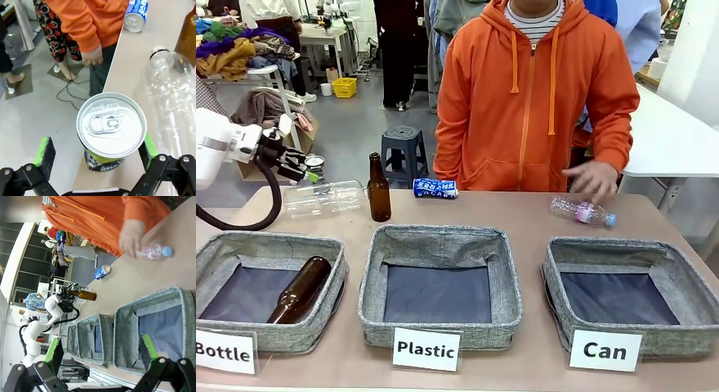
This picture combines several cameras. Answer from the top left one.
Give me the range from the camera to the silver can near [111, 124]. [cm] 10.9 centimeters
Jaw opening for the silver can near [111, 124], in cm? 5.1 centimeters
